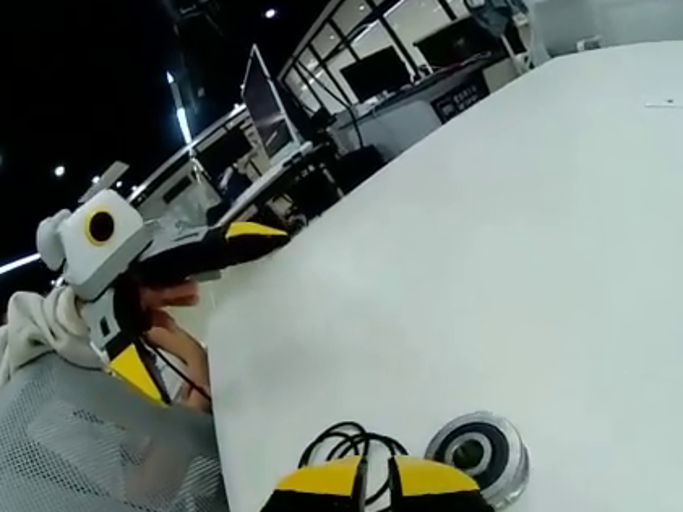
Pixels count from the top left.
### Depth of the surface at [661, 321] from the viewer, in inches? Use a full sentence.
The surface at [661, 321] lies at roughly 4.2 in from the camera.

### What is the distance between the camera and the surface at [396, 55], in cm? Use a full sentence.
In camera coordinates, the surface at [396, 55] has a depth of 259.3 cm.

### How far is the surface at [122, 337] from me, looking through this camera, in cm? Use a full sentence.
The camera sees the surface at [122, 337] at a depth of 18.4 cm.

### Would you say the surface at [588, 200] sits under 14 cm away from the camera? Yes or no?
no

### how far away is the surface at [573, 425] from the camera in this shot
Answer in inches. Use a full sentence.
The surface at [573, 425] is at a depth of 4.0 in.

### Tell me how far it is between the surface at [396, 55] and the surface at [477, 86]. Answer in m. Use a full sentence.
Between the surface at [396, 55] and the surface at [477, 86], the distance is 0.965 m.

